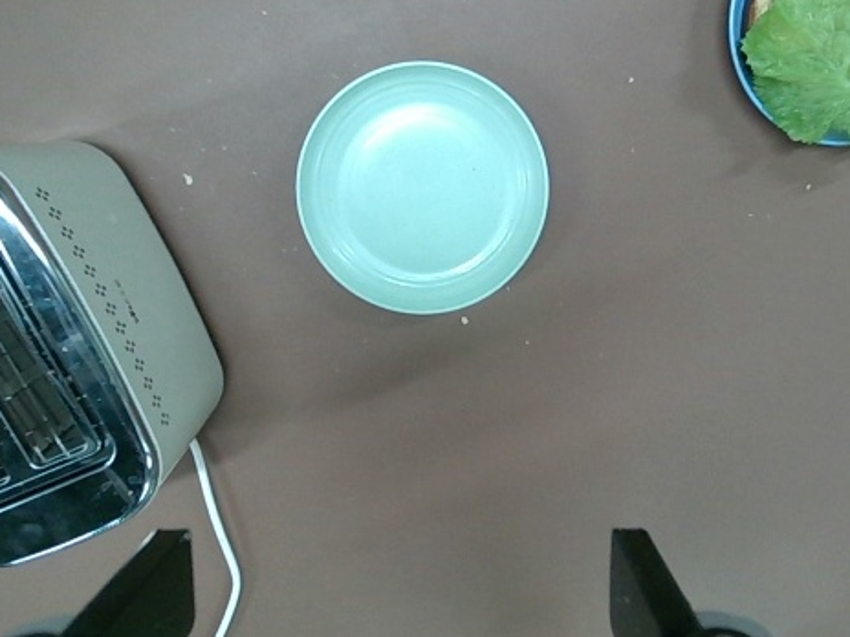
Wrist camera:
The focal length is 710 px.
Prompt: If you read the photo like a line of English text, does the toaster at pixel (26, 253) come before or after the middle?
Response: before

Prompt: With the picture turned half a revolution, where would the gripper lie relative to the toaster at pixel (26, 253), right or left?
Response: left

